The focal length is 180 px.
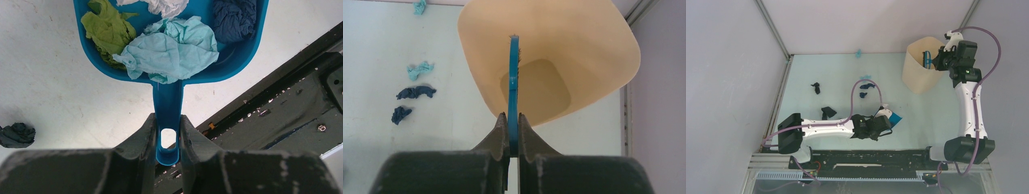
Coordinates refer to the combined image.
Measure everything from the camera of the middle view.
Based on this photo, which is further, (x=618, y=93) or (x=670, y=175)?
(x=618, y=93)

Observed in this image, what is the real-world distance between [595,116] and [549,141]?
0.137 m

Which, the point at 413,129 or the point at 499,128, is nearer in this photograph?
the point at 499,128

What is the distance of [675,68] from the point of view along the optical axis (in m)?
0.355

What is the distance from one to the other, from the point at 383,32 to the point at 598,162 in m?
0.718

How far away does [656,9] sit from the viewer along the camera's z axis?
1.402 feet

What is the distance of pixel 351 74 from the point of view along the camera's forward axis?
1.723ft

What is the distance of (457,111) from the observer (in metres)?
0.480

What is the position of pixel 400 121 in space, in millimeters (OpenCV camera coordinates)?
(-323, 68, 482)

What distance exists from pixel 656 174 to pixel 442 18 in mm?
707

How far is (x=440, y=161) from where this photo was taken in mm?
33

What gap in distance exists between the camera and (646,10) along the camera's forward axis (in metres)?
0.452

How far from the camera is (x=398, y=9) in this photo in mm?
572

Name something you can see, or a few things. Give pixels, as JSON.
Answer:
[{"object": "blue brush", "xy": [514, 73]}, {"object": "beige bin", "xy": [593, 52]}]

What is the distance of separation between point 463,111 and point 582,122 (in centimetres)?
31.9

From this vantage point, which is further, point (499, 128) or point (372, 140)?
point (372, 140)

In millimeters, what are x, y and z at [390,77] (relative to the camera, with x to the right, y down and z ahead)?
(-376, -58, 515)

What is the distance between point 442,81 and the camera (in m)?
0.504
